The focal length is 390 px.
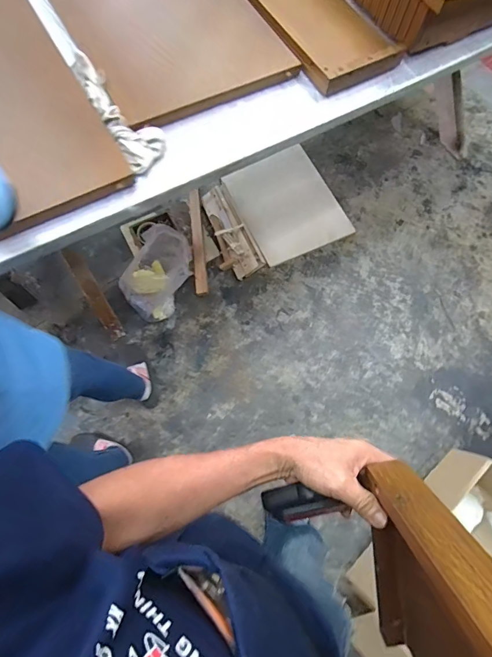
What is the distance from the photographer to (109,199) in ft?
2.40

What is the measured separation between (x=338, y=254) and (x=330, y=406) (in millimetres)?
627

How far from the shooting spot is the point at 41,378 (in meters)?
0.52

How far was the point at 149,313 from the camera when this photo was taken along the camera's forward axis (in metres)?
1.41

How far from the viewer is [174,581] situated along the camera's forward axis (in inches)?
9.63

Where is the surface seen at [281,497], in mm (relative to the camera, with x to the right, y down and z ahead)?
(38, 182, 422)

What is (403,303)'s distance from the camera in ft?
5.10

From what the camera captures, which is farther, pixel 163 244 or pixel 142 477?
pixel 163 244

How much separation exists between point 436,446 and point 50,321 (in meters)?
1.54

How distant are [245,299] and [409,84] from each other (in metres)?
0.86

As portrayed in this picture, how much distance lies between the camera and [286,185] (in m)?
1.63

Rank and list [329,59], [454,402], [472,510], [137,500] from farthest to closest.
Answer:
[454,402] > [472,510] > [329,59] > [137,500]

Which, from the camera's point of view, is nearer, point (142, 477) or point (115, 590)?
point (115, 590)

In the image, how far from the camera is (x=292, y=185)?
163.2 cm

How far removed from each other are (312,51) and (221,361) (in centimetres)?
95.7

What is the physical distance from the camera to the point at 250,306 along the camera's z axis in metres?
1.51

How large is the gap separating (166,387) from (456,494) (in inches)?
37.88

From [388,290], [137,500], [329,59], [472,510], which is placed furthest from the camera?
[388,290]

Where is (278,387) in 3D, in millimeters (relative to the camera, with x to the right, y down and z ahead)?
(115, 212, 1407)

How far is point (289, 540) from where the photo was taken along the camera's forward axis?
801 mm

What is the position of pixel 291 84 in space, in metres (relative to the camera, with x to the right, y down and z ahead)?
(0.100, -0.536, 0.866)

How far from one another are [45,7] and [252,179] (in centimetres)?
86.8

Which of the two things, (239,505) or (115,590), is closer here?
(115,590)
